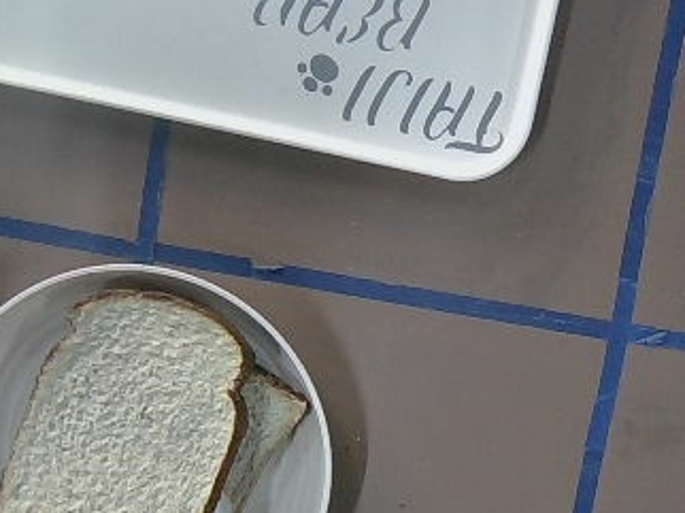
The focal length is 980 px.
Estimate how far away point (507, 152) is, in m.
0.483
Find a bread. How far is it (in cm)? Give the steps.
Position in the image: (130, 437)
Opposite edges: (31, 398), (232, 466)
Span in the image = √((232 − 31)² + (466 − 398)²) = 212 px
Physical span ≈ 10.5 cm
Distance = focal length × physical span / span in the image = 980 × 10.5 / 212 = 48.5 cm
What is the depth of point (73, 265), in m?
0.506
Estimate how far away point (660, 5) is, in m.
0.484
